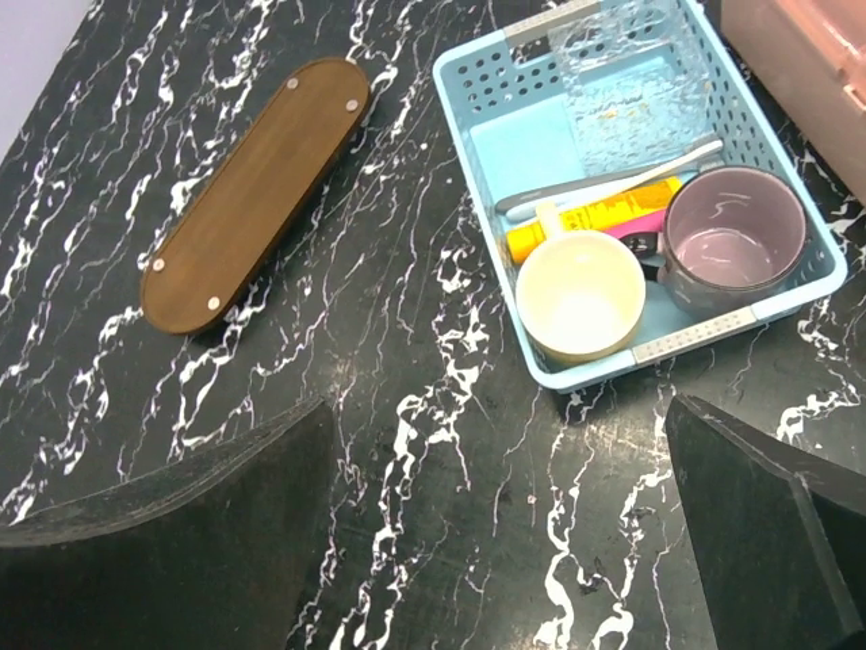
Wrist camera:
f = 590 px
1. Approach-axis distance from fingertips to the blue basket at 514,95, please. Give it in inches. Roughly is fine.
16
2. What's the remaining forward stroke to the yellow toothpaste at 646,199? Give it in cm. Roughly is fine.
30
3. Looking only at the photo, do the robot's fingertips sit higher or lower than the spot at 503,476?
higher
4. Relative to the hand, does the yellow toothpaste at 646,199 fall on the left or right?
right
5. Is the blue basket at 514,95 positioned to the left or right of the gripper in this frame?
right
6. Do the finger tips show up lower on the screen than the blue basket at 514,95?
yes
